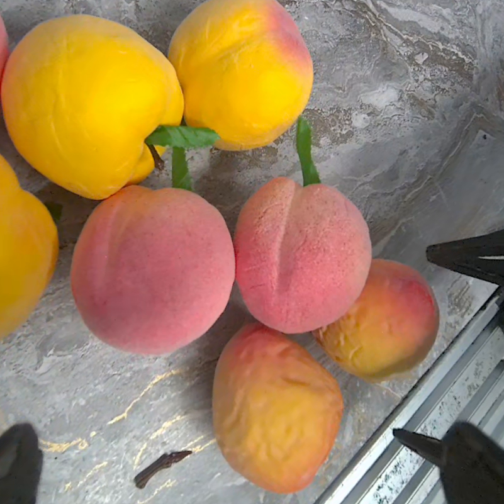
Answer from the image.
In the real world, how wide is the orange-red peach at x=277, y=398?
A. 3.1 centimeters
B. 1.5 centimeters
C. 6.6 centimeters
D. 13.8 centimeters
C.
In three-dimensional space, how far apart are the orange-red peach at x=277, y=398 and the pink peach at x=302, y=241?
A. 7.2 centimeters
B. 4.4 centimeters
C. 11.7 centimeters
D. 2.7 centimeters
A.
